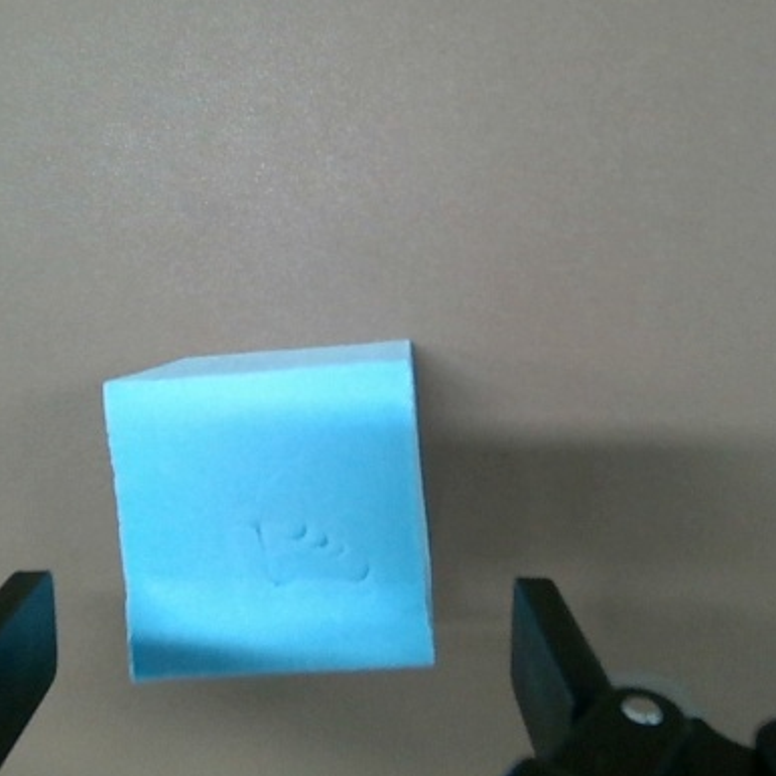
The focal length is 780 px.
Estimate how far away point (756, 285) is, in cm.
20.2
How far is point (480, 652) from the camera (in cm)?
20.8
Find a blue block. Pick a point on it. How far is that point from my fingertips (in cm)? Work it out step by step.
Where the fingertips would meet: pixel (290, 593), depth ≈ 16.4 cm
Blue block: pixel (267, 468), depth ≈ 14.7 cm
Ahead = object depth − fingertip depth = 14.7 − 16.4 = -1.7 cm
Right of the fingertips ≈ -0.3 cm
Down from the fingertips ≈ -3.0 cm
Total distance = √(ahead² + right² + down²) = √((-1.7)² + (-0.3)² + (-3.0)²) = 3.5 cm
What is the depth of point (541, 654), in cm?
12.6
